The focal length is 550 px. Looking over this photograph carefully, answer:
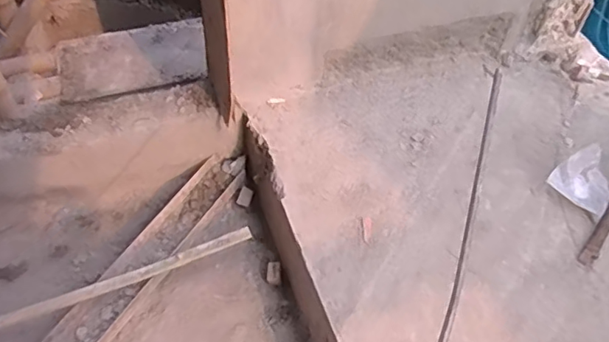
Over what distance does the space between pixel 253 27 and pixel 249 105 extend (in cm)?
25.6

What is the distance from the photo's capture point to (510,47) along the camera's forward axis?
65.16 inches

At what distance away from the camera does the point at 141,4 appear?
2272 mm

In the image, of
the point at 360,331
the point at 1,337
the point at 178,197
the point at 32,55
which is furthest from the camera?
the point at 32,55

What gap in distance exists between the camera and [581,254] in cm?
130.9

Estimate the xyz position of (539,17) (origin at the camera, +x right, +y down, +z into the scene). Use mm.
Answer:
(698, -460, 1625)

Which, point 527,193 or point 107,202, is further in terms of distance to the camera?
point 107,202

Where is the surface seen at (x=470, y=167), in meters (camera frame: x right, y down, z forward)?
(0.425, -0.011, 1.423)

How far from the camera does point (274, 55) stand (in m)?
1.410

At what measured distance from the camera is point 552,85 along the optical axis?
1.620m

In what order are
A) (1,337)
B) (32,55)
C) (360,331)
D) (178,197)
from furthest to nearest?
(32,55) > (178,197) > (1,337) > (360,331)

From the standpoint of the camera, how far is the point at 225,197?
160.3 centimetres

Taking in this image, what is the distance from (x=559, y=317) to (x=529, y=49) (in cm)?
83.9

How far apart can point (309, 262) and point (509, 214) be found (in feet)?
1.709

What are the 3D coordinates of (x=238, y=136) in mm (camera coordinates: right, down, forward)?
(-194, -102, 1581)

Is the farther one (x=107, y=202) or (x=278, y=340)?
(x=107, y=202)

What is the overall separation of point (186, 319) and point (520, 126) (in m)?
1.048

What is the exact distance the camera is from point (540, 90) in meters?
1.608

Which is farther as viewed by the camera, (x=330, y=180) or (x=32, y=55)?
(x=32, y=55)

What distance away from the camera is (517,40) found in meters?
1.649

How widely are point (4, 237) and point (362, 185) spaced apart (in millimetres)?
1059

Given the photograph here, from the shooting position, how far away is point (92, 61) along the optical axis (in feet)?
6.285

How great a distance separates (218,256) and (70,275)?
414mm
